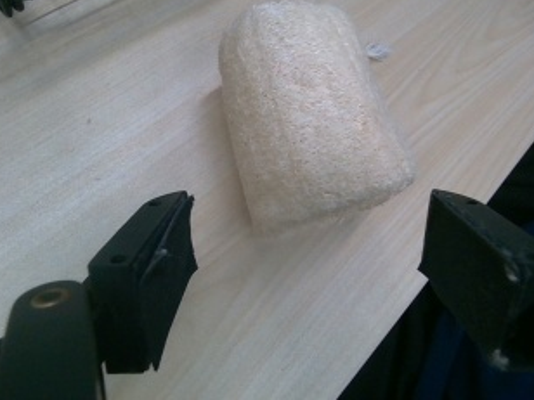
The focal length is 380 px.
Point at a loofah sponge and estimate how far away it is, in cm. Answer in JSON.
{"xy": [325, 163], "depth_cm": 12.1}
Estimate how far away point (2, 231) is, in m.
0.137
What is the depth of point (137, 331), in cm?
6.8
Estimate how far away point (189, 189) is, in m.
0.164
